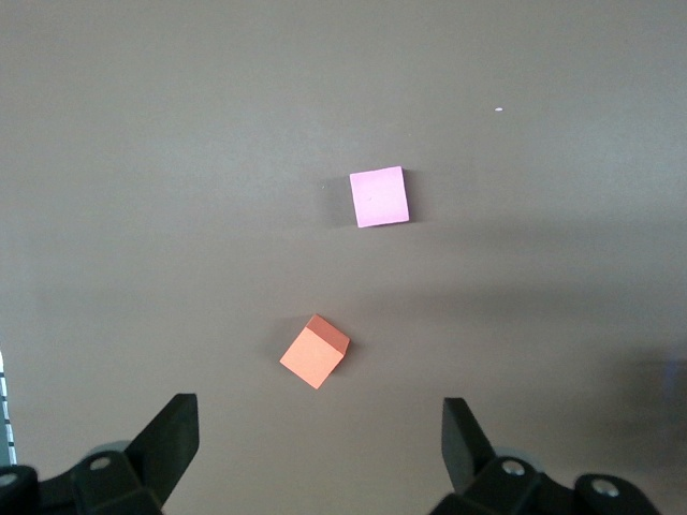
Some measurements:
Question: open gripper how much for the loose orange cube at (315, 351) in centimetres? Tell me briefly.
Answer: roughly 6.1 cm

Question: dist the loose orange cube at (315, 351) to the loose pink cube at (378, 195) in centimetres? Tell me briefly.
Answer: Around 20.5 cm.

